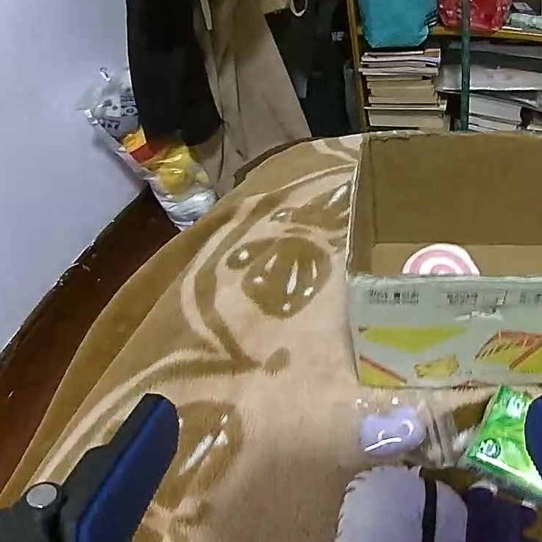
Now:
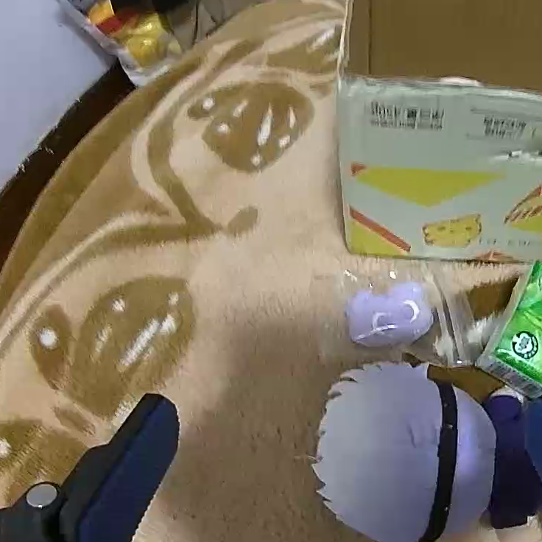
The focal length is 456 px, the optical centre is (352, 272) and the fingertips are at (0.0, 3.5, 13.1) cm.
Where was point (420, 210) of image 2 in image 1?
[411, 355]
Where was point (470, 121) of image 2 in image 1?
[438, 297]
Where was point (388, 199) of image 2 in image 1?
[386, 349]
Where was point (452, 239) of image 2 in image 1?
[438, 373]
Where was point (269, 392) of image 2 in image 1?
[300, 490]
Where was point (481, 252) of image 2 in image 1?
[462, 380]
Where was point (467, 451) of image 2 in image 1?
[446, 526]
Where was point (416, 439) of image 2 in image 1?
[408, 517]
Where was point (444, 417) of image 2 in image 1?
[426, 500]
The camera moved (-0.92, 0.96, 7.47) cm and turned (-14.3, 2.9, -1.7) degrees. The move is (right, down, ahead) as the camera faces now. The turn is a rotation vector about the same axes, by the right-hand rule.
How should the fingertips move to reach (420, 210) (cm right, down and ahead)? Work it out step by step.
In image 1: (411, 355)
Lens distortion: small
Without the rotation = (411, 355) rotated by (14.3, -2.9, 1.7) degrees = (386, 241)
Disparity in x = 386 - 420 = -34 px
Pixels from centre = 386 - 352 = 34 px
Depth = (focal length · move right - pixels from centre · move ahead) / disparity = (456 · (-0.92) - 34 · 7.47) / (-34) = (-419.52 - 253.98) / (-34) = -673.5 / (-34) = 19.8 cm
Right of the camera = (x - centre x) · depth / focal length = (420 - 352) · 19.8 / 456 = 3.0 cm
Down from the camera = (y - centre y) · depth / focal length = (210 - 272) · 19.8 / 456 = -2.7 cm
From the fingertips = (right, down, depth) - fingertips = (3.0, -2.7, 19.8) - (0.0, 3.5, 13.1) = (3.0, -6.2, 6.7) cm
Between the fingers? no
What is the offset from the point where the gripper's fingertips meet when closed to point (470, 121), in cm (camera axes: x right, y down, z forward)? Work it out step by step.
In image 1: (438, 297)
Lens distortion: too large to triangulate
Depth by eye ≈ 14.8 cm
Right of the camera ≈ 4.1 cm
Down from the camera ≈ -5.2 cm
From the fingertips = (right, down, depth) - fingertips = (4.1, -5.2, 14.8) - (0.0, 3.5, 13.1) = (4.1, -8.7, 1.7) cm
Between the fingers? no
